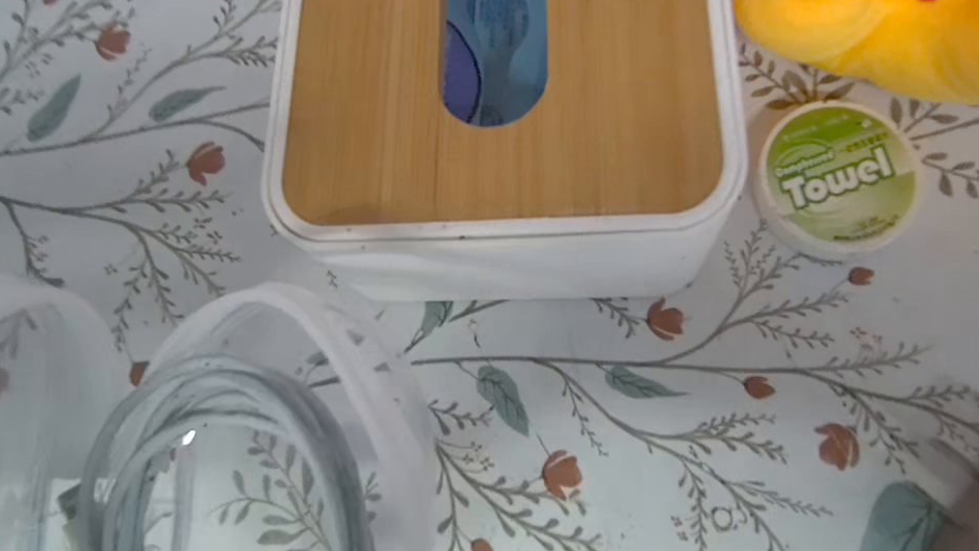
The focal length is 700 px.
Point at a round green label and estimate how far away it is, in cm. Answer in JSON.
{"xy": [834, 164], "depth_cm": 21.2}
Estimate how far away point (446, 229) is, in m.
0.174
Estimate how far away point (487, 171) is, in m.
0.178
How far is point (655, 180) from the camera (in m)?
0.169
